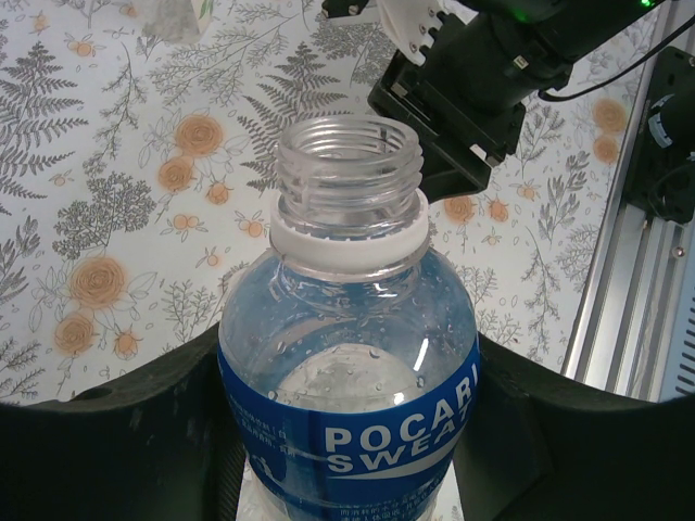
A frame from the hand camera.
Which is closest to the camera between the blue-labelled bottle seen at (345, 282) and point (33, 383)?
The blue-labelled bottle seen at (345, 282).
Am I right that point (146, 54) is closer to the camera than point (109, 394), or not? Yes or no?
No.
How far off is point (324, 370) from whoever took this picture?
96 mm.
